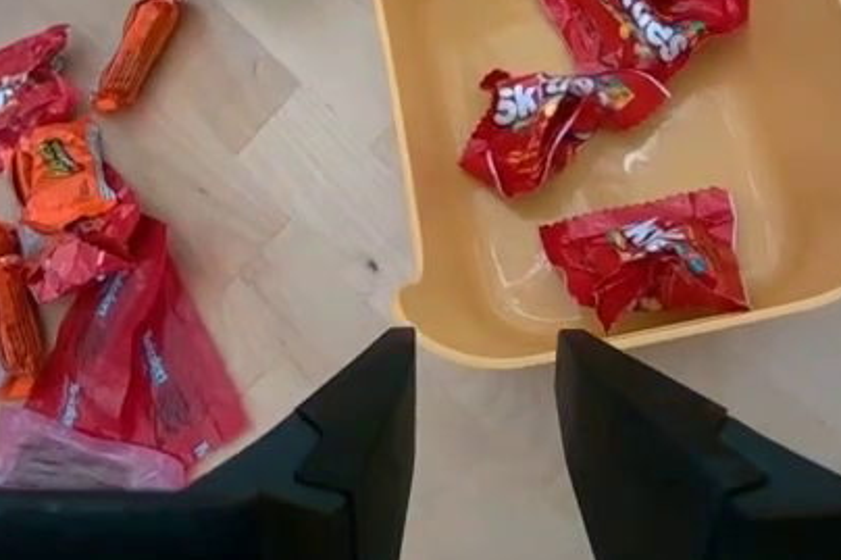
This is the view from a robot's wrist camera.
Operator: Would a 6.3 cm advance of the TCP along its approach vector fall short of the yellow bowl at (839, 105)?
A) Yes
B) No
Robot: A)
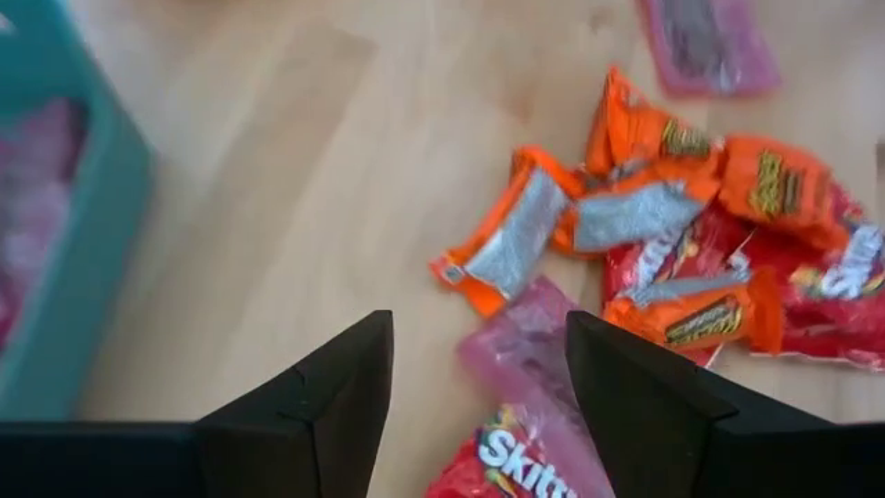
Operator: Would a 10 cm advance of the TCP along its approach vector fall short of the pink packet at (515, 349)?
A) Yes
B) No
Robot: B)
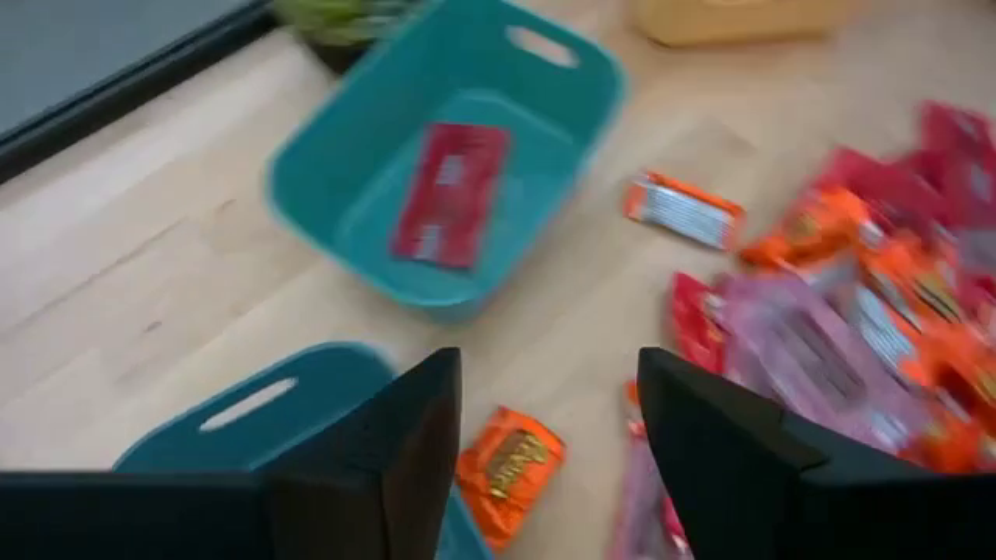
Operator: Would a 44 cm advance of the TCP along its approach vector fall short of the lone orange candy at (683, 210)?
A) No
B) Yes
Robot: A)
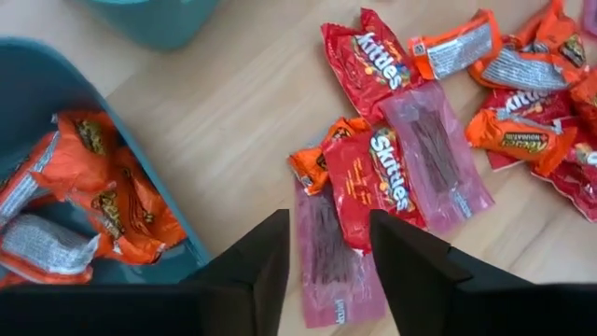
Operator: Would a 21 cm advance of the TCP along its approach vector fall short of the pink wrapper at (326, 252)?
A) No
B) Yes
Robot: A)
